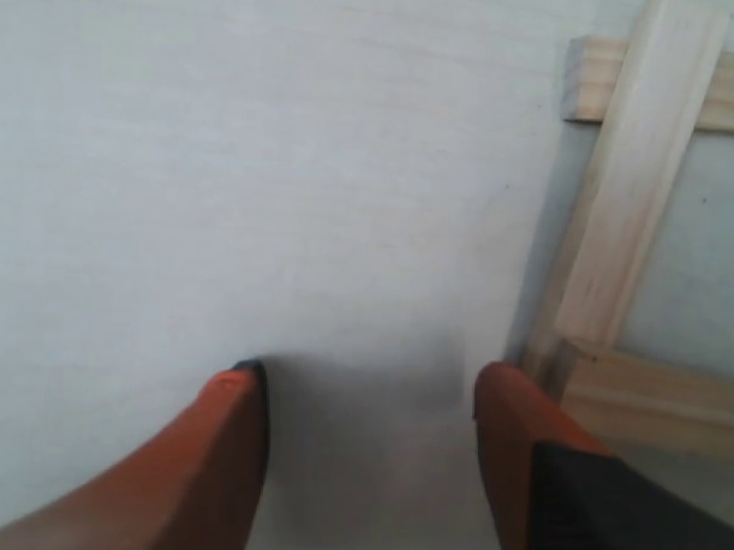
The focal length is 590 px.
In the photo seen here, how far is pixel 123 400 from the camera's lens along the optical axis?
0.390 feet

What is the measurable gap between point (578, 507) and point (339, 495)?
72 millimetres

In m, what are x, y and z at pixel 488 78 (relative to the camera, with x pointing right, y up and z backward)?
(0.026, 0.042, -0.126)

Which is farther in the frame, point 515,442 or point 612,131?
point 612,131

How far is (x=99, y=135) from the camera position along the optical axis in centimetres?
11.0

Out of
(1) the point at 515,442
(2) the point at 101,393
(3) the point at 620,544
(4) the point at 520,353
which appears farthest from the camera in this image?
(4) the point at 520,353

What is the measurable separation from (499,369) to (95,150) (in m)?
0.086

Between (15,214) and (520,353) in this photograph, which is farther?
(520,353)

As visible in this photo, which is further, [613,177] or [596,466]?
[613,177]

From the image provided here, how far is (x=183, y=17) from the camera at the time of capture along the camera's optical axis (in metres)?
0.110

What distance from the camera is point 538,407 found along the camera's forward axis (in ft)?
0.320

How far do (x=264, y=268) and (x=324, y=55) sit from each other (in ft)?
0.146

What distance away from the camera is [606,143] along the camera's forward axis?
0.403 feet

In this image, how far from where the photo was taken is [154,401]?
0.120 m

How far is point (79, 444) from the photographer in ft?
0.390

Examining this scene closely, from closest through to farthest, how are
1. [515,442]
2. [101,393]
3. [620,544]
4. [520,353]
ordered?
1. [620,544]
2. [515,442]
3. [101,393]
4. [520,353]

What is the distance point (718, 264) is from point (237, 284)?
11.7 centimetres

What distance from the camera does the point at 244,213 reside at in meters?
0.118

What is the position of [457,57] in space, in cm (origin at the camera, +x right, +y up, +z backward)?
(1.9, 4.6, -12.3)

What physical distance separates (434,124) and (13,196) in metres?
0.082

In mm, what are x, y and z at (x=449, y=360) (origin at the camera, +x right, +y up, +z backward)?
(19, -19, -135)

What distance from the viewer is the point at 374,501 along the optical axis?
0.446 ft

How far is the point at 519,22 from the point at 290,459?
106mm
